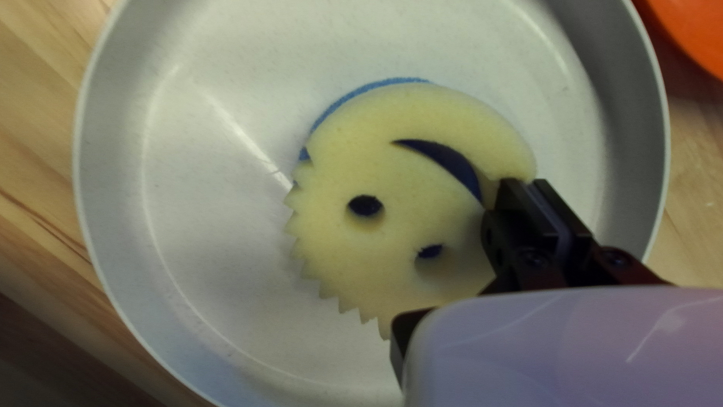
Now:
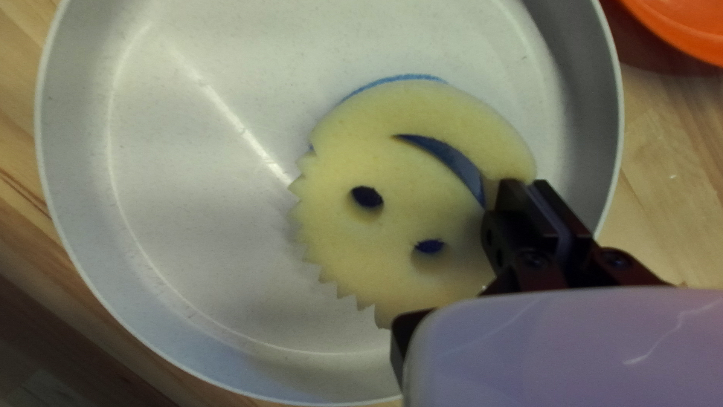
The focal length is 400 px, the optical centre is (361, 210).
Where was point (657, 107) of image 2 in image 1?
[696, 136]
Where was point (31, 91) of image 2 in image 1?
[63, 131]
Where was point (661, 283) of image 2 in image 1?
on the gripper
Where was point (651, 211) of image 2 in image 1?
[688, 238]
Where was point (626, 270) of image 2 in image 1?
on the gripper
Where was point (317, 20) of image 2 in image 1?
[358, 57]
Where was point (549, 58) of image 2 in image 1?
[590, 90]
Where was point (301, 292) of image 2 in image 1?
[335, 326]
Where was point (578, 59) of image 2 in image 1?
[622, 93]
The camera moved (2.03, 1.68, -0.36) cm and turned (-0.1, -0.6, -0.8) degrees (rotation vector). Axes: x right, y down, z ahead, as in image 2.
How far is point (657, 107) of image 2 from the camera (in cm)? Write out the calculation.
In image 1: (696, 136)
Lens distortion: small
Without the rotation = (696, 136) rotated by (0.1, 0.6, 0.8) degrees = (704, 139)
Parallax in x = 704 − 657 = 47 px
Pixels from centre = 704 − 361 = 343 px
Depth = (focal length × move right − pixels from centre × move ahead) ÷ parallax = (400 × 2.03 − 343 × (-0.36)) ÷ 47 = (812 − (-123.48)) ÷ 47 = 935.48 ÷ 47 = 19.9 cm
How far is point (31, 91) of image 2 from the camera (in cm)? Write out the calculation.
In image 1: (63, 131)
Lens distortion: small
Without the rotation = (63, 131) rotated by (0.1, 0.6, 0.8) degrees = (70, 127)
Parallax in x = 70 − 31 = 39 px
Pixels from centre = 70 − 361 = -291 px
Depth = (focal length × move right − pixels from centre × move ahead) ÷ parallax = (400 × 2.03 − (-291) × (-0.36)) ÷ 39 = (812 − 104.76) ÷ 39 = 707.24 ÷ 39 = 18.1 cm
